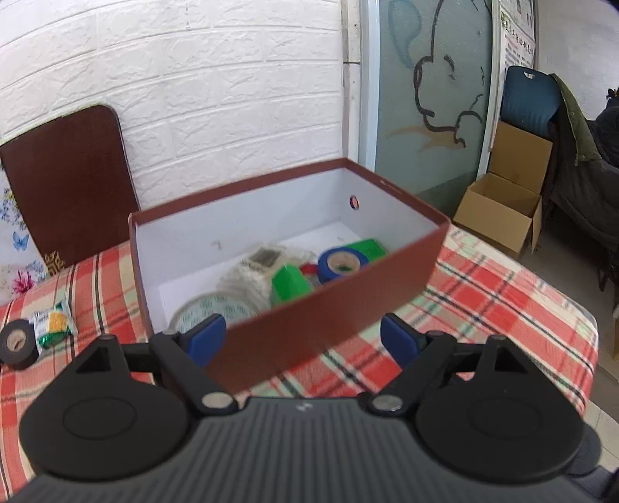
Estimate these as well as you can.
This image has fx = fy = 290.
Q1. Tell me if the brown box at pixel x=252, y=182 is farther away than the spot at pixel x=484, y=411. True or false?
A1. true

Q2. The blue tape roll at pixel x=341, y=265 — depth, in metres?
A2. about 0.316 metres

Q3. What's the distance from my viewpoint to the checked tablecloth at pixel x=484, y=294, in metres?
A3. about 0.299 metres

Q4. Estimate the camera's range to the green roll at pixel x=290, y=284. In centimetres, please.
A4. about 26.1 centimetres

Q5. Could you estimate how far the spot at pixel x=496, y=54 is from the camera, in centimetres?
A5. about 85.7 centimetres

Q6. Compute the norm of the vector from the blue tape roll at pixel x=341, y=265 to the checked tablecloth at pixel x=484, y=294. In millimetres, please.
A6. about 184 millimetres

